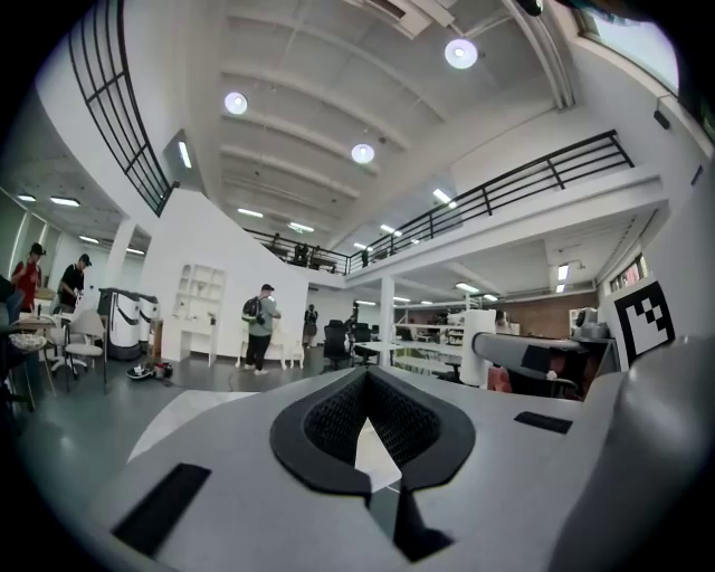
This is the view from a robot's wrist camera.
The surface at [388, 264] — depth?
4.122 m
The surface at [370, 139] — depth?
3.952 m
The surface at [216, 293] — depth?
2.807 m
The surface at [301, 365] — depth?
3.283 m
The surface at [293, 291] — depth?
3.807 m
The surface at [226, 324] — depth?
2.855 m
